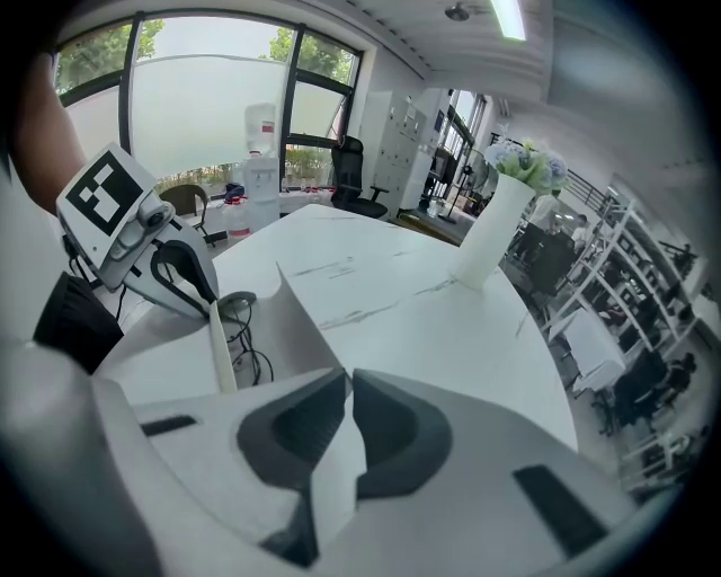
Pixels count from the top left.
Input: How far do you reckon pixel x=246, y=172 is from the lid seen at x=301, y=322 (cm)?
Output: 174.4 cm
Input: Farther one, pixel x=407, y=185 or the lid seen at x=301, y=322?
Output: pixel x=407, y=185
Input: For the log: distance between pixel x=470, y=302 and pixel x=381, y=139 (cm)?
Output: 231.7 cm
